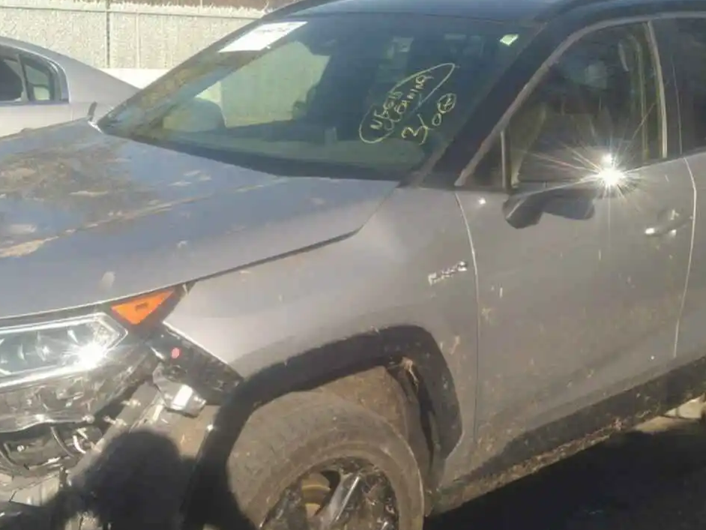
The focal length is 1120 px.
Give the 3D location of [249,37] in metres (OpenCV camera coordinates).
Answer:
(-0.42, -0.91, 4.59)

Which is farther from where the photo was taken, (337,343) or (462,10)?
(462,10)

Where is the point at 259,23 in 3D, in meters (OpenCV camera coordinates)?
(-0.38, -0.99, 4.69)

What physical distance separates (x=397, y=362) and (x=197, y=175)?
0.83 m

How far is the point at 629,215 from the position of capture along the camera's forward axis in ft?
12.5

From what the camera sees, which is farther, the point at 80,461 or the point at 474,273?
the point at 474,273

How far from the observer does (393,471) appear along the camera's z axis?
3105 mm

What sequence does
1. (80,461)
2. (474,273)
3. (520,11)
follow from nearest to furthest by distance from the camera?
(80,461) → (474,273) → (520,11)

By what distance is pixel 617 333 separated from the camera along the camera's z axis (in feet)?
12.6

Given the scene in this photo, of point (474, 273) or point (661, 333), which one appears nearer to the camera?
point (474, 273)

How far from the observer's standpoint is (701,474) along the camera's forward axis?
480 cm

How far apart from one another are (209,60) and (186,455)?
237cm

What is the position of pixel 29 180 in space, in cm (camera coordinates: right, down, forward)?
(-98, -26, 341)

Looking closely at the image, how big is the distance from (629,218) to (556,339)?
0.53 m

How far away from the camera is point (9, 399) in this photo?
101 inches

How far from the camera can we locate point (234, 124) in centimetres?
401

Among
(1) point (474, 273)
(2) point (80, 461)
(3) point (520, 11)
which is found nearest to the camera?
(2) point (80, 461)

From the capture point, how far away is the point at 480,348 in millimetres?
3333

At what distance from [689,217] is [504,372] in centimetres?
110

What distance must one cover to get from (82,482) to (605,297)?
6.41 ft

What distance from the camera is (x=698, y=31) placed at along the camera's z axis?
441cm

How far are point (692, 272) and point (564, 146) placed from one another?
0.85 metres
